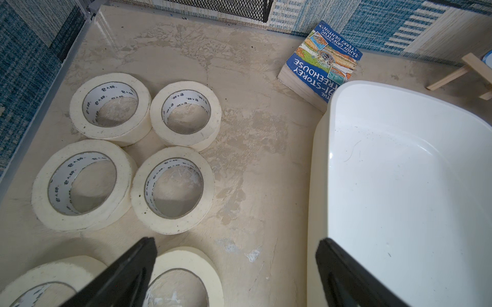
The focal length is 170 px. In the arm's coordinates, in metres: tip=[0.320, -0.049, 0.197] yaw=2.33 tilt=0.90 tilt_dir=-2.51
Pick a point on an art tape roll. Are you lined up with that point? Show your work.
Art tape roll: at (57, 213)
Going straight down, the gripper lands at: (220, 237)
Gap right in the picture: about -0.204 m
Gap up in the picture: about 0.026 m
Picture right, in the arm's axes = (cos(yaw), sin(yaw)) = (cos(2.33), sin(2.33)) = (-0.688, 0.725)
Picture up, in the arm's axes = (-sin(yaw), cos(yaw)) = (-0.725, -0.688)
Move = gap right * picture right + gap up * picture up = -0.204 * (-0.688, 0.725) + 0.026 * (-0.725, -0.688) = (0.122, -0.166) m
Target = tip + move = (0.320, -0.049) + (0.122, -0.166) = (0.442, -0.215) m
Distance to move = sqrt(0.122^2 + (-0.166)^2) = 0.206 m
Lined up (within 0.02 m)? 0.206 >= 0.02, so no
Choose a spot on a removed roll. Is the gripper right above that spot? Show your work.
Removed roll: at (74, 271)
Going straight down, the gripper lands at: (220, 237)
Gap right in the picture: about -0.166 m
Gap up in the picture: about -0.031 m
Picture right, in the arm's axes = (cos(yaw), sin(yaw)) = (cos(2.33), sin(2.33)) = (-0.688, 0.725)
Picture up, in the arm's axes = (-sin(yaw), cos(yaw)) = (-0.725, -0.688)
Move = gap right * picture right + gap up * picture up = -0.166 * (-0.688, 0.725) + (-0.031) * (-0.725, -0.688) = (0.137, -0.099) m
Target = tip + move = (0.320, -0.049) + (0.137, -0.099) = (0.457, -0.148) m
Distance to move = sqrt(0.137^2 + (-0.099)^2) = 0.169 m
Lined up (within 0.02 m)? 0.169 >= 0.02, so no
